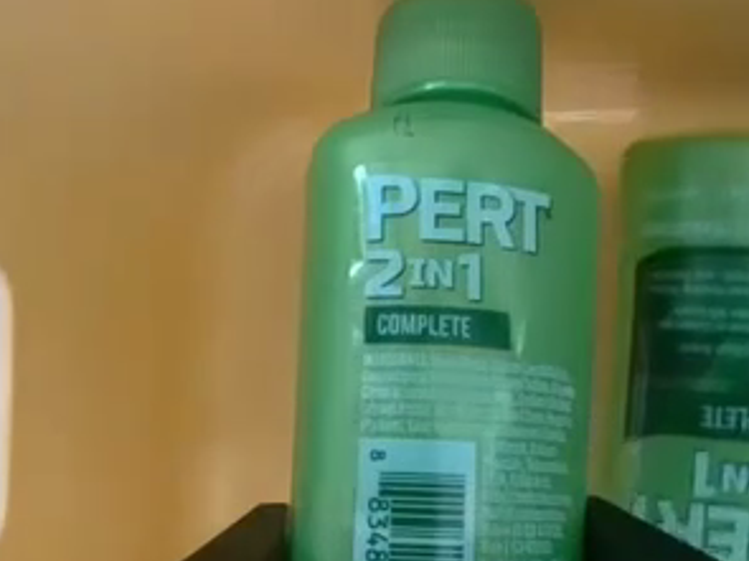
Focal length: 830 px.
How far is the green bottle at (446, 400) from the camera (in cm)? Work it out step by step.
Actual span ≈ 3.2 cm
Opposite edges: (299, 397), (591, 404)
Span in the image = √((591 − 299)² + (404 − 397)²) = 292 px
Distance from the camera = focal length × actual span ÷ span in the image = 830 × 3.2 ÷ 292 = 9.1 cm
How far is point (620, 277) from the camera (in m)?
0.13
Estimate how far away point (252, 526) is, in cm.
9.5
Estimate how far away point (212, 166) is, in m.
0.16
